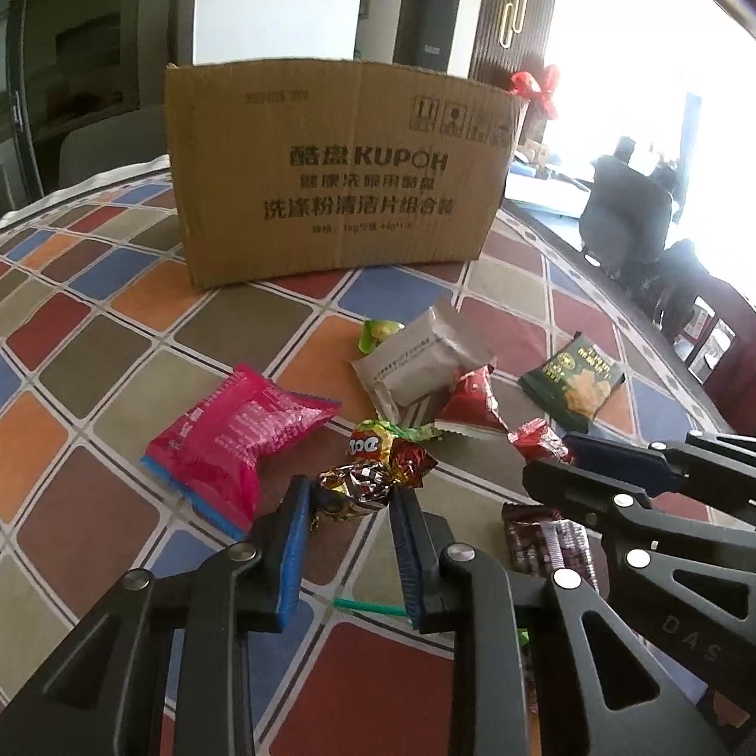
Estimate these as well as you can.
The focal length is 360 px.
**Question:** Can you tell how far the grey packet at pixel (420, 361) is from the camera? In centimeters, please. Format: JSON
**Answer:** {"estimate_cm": 15.5}

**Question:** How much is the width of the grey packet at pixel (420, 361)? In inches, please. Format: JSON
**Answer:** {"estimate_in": 1.3}

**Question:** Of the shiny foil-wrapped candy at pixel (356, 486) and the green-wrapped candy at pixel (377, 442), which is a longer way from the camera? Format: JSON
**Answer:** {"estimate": "green-wrapped candy"}

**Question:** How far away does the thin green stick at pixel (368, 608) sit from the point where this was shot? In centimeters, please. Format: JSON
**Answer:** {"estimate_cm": 11.5}

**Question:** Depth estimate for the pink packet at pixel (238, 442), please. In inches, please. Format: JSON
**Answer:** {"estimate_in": 5.0}

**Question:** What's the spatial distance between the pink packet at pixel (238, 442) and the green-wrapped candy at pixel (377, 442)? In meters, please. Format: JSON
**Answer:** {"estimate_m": 0.052}

